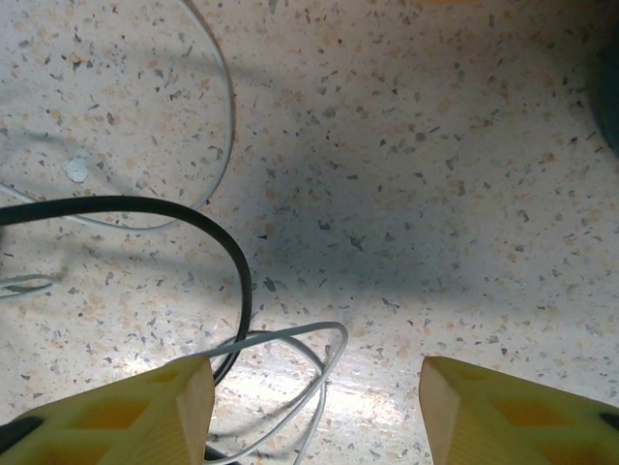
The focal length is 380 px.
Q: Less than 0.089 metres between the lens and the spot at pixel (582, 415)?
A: yes
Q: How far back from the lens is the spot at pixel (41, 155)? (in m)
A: 0.121 metres
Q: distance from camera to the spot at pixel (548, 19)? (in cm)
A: 11.1 centimetres
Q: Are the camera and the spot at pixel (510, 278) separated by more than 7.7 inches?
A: no
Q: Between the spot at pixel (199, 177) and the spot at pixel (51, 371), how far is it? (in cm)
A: 8.7 centimetres
